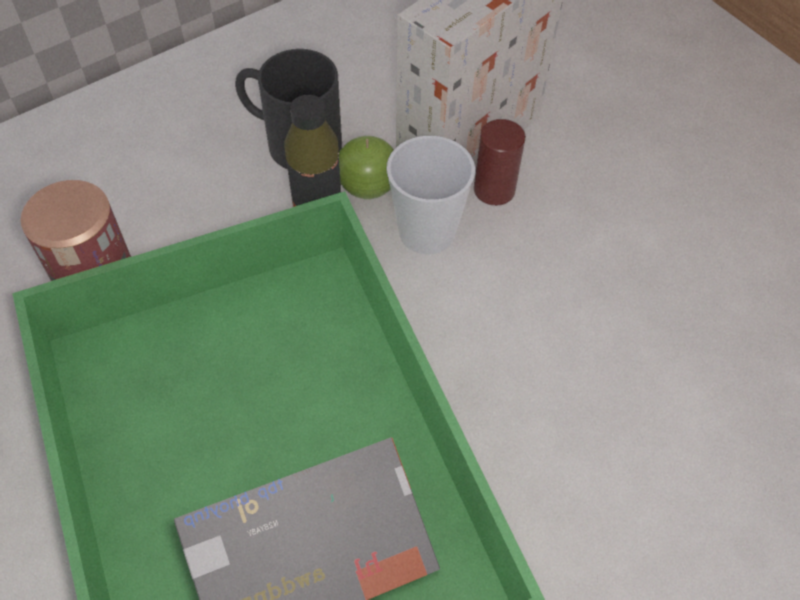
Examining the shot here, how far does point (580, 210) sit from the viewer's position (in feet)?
2.97

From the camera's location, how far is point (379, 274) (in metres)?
0.77

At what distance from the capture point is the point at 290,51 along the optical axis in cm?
88.8

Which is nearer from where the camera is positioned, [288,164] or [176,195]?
[288,164]

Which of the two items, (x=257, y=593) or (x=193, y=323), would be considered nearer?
(x=257, y=593)

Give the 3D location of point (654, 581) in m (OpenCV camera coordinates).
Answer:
(0.201, 0.222, 0.703)

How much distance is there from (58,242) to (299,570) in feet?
1.11

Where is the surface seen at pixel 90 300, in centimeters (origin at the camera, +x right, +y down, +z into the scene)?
(-27.4, 0.0, 78.8)

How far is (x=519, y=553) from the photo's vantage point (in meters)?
0.64

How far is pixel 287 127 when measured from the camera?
875 millimetres

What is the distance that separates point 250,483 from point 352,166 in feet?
1.05

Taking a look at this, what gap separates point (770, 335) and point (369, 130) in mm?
455

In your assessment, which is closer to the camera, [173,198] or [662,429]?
[662,429]

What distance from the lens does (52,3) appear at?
108.2cm

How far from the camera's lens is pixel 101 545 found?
2.326 feet

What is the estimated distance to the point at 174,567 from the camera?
0.70 meters

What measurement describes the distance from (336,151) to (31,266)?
31.8 centimetres
